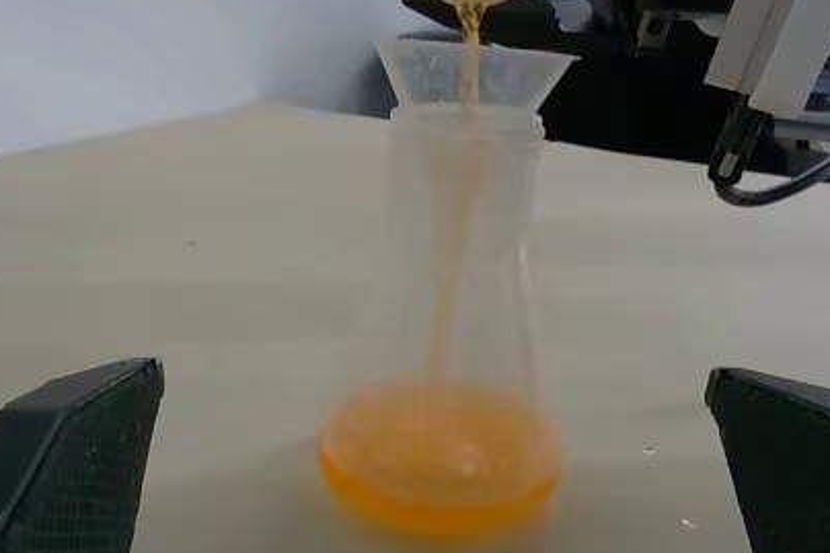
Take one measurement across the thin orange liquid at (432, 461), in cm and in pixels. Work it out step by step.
Real span ~ 8.1 cm
Edges: (321, 461), (557, 461)
Span in pixels = 557 - 321 = 236 px
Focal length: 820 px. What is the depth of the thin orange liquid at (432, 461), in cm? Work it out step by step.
Distance from the camera = focal length * real span / span in pixels = 820 * 8.1 / 236 = 28.1 cm
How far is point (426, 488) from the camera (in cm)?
26.2
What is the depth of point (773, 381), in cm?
9.2
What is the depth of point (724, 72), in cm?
21.5
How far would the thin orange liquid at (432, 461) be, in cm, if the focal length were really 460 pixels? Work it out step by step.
Distance from the camera = focal length * real span / span in pixels = 460 * 8.1 / 236 = 15.8 cm
